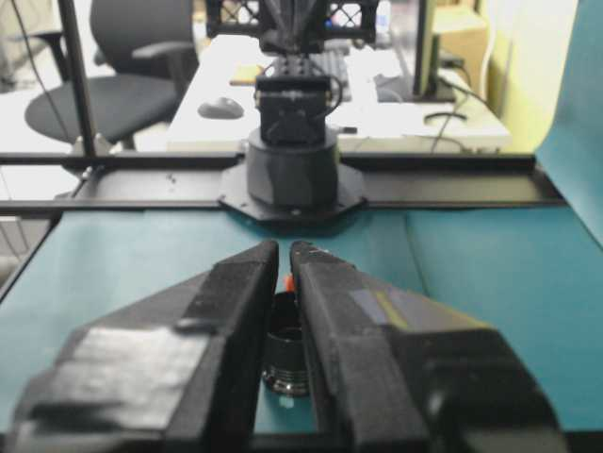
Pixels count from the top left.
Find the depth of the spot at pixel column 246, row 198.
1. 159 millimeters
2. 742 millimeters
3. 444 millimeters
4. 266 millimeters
2. 742 millimeters
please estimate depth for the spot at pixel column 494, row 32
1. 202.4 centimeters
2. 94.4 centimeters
1. 202.4 centimeters
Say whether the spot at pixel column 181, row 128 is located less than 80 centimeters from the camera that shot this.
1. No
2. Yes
1. No
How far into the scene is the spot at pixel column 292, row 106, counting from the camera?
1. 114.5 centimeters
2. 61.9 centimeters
2. 61.9 centimeters
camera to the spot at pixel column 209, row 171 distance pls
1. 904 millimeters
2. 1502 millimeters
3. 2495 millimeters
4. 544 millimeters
1. 904 millimeters
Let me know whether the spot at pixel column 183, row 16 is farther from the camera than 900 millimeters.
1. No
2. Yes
2. Yes
